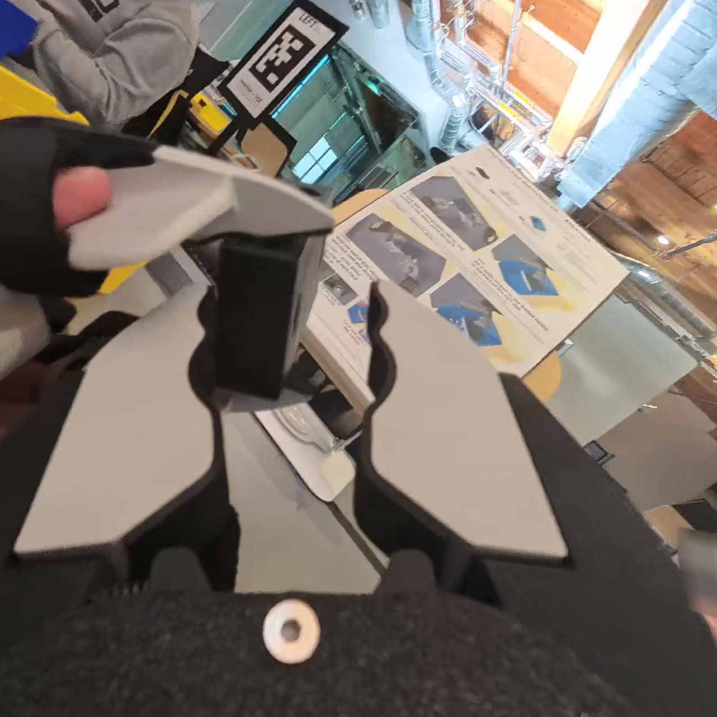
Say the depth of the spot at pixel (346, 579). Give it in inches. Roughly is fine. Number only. 19
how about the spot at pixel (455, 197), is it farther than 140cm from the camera No.
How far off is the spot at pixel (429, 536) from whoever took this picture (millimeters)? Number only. 70
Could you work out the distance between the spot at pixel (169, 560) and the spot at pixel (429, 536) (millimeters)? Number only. 36
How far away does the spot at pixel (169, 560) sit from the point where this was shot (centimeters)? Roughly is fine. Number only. 6
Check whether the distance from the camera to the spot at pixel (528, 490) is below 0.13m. Yes.
